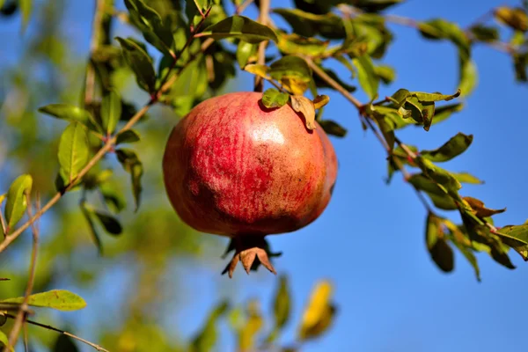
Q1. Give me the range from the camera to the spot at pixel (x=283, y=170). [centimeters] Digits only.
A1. 43.0

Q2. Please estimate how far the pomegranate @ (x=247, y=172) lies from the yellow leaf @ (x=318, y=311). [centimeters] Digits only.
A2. 24.2

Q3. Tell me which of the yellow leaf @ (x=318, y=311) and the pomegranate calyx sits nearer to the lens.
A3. pomegranate calyx

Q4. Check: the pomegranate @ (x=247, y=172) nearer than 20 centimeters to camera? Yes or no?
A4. No.

